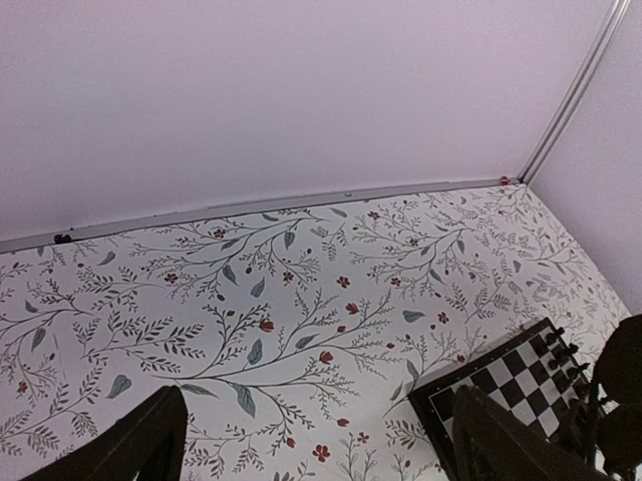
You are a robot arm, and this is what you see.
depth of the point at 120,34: 26.6 centimeters
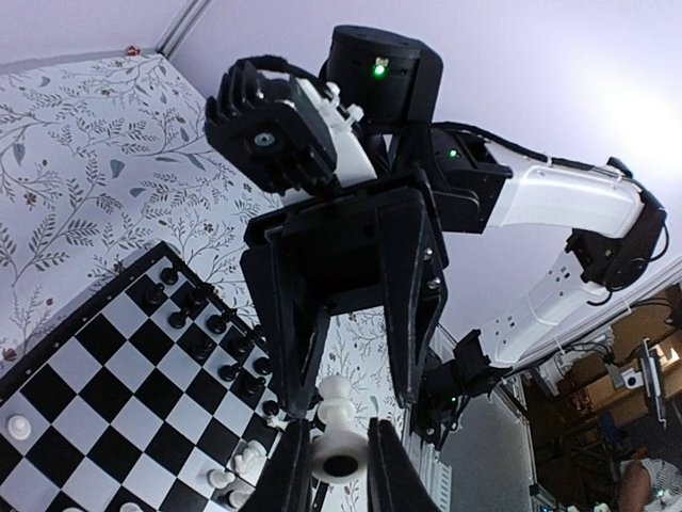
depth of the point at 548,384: 118.7 centimeters
